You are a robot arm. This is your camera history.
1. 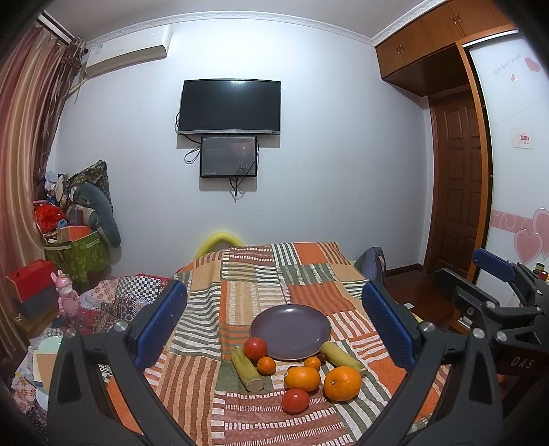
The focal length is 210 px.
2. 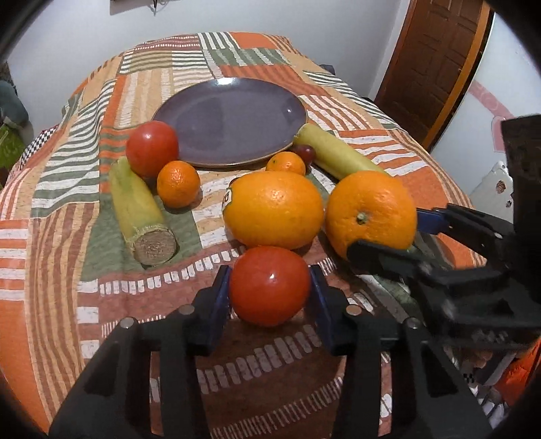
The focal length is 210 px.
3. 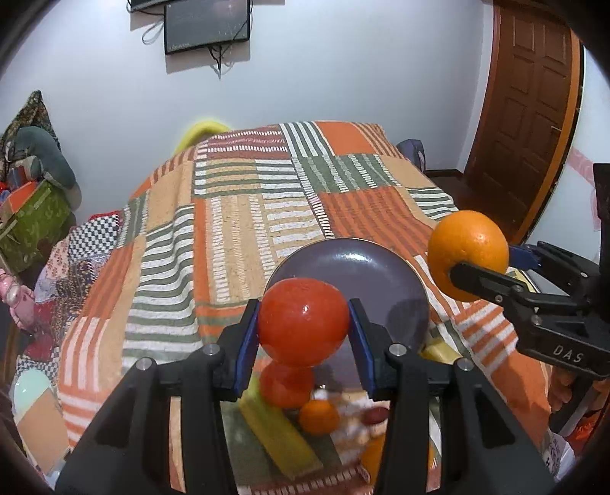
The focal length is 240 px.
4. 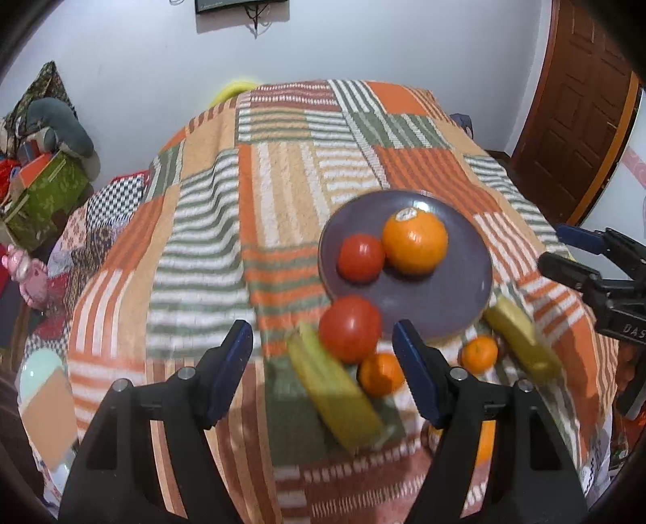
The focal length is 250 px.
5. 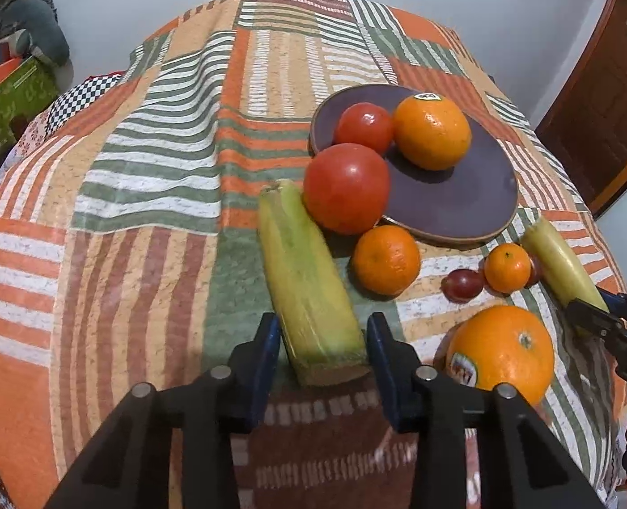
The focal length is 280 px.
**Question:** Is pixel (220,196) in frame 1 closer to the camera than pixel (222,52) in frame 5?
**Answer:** No

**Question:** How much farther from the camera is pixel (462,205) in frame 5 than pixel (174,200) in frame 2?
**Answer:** 0.05 m

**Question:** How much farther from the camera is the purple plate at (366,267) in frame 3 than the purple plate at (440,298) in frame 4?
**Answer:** 0.07 m

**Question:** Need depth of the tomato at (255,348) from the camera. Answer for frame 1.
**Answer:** 0.36 m

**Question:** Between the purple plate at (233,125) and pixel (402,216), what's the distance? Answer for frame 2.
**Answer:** 0.21 m

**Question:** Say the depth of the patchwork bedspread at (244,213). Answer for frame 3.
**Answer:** 0.36 m

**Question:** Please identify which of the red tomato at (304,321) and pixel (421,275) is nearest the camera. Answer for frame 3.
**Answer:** The red tomato at (304,321)

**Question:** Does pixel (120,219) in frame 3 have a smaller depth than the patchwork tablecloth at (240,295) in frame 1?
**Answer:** Yes

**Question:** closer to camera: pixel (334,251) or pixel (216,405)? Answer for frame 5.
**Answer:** Pixel (216,405)

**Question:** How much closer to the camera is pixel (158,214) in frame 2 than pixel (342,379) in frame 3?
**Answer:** 0.08 m

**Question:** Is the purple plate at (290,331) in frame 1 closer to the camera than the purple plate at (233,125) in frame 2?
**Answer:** No

